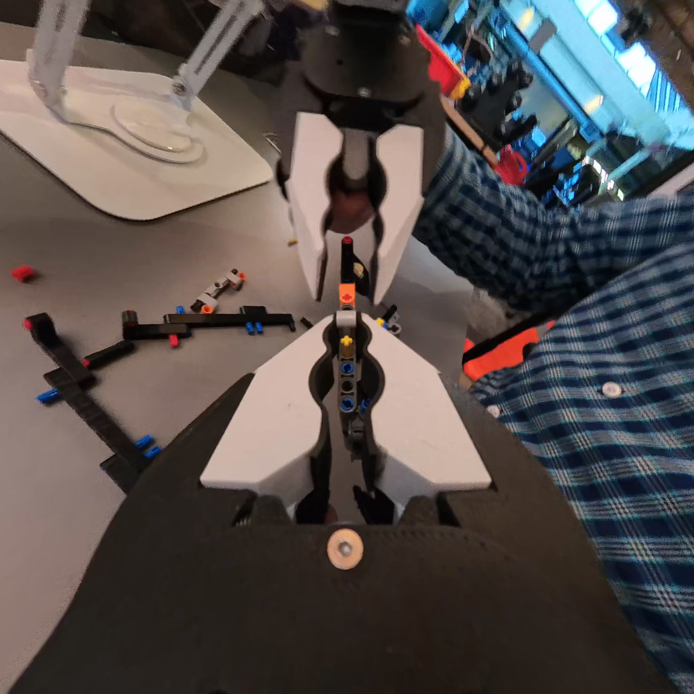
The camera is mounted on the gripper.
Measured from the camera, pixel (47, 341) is 16 centimeters away.
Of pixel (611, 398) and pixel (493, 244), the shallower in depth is pixel (611, 398).
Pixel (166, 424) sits 18 centimeters from the camera.
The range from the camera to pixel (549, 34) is 396 centimeters.
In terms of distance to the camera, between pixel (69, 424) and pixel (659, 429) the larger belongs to pixel (659, 429).
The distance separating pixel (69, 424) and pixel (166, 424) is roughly 4 centimeters.
